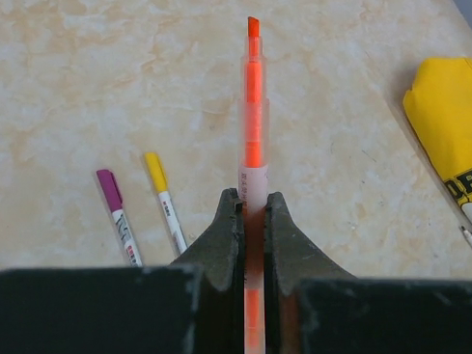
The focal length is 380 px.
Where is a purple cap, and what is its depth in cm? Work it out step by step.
Pixel: (106, 177)
Edge pixels: (103, 169), (118, 209)
Size in pixels = sqrt((118 - 103)**2 + (209 - 169)**2) = 43 px
Real size ~ 4.0 cm
Distance from the camera = focal length * real size / size in pixels = 380 * 4.0 / 43 = 35.3 cm
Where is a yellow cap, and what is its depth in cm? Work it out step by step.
Pixel: (152, 162)
Edge pixels: (149, 153), (164, 191)
Size in pixels = sqrt((164 - 149)**2 + (191 - 153)**2) = 41 px
Real size ~ 4.1 cm
Distance from the camera = focal length * real size / size in pixels = 380 * 4.1 / 41 = 38.0 cm
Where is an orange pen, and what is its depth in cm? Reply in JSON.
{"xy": [254, 103], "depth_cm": 11.4}
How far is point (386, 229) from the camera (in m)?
0.462
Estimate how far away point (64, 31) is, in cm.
39.4
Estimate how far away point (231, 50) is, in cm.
46.6
